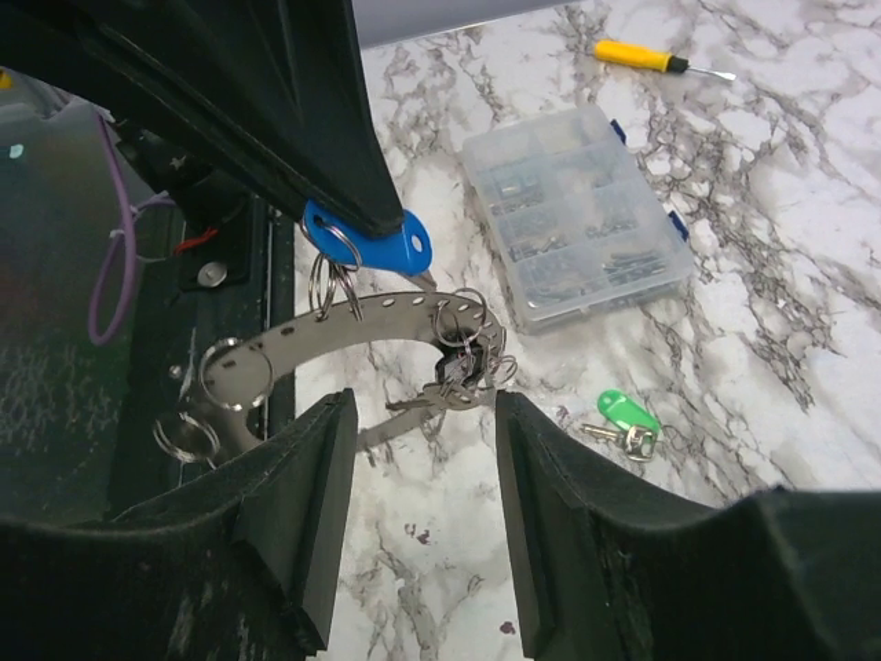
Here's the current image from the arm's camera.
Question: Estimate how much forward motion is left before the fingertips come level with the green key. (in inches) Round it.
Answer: 5 in

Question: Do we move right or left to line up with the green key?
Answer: right

